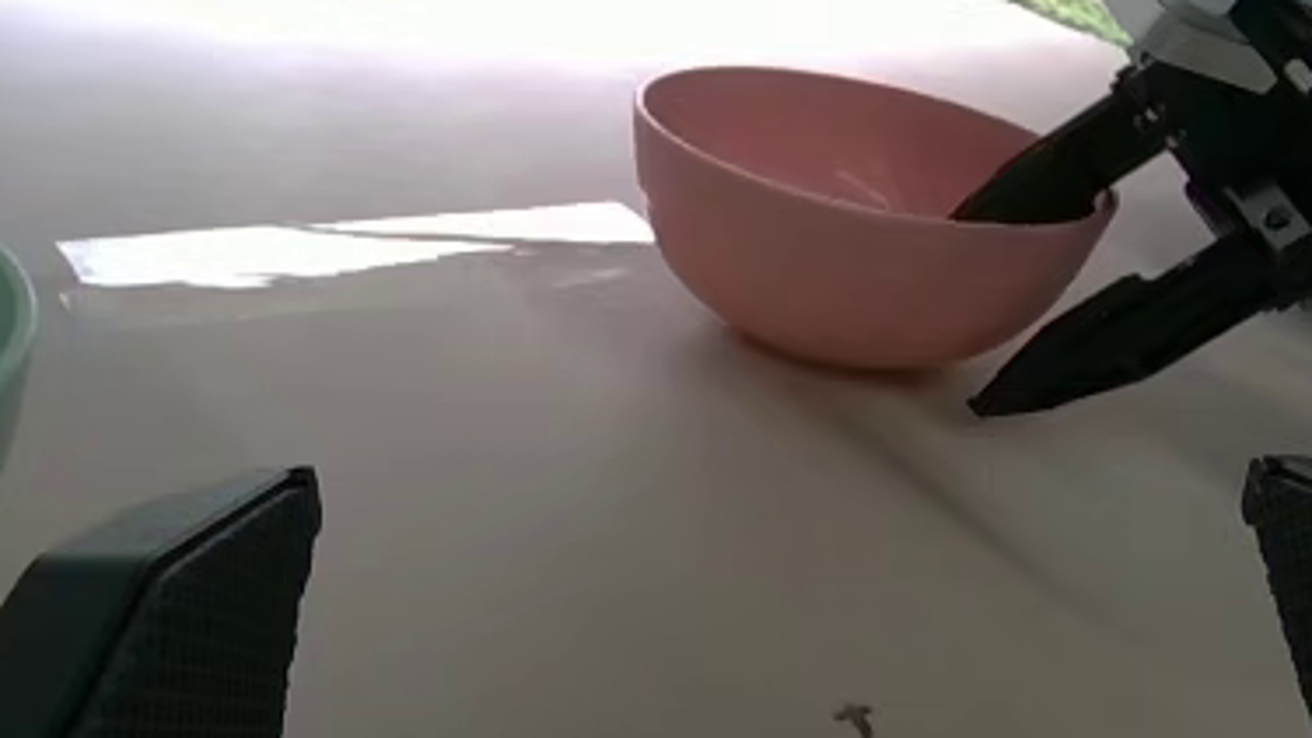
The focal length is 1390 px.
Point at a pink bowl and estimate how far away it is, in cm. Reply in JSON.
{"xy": [823, 204], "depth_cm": 29.4}
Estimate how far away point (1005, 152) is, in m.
0.380
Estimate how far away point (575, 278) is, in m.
0.406
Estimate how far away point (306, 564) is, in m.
0.102
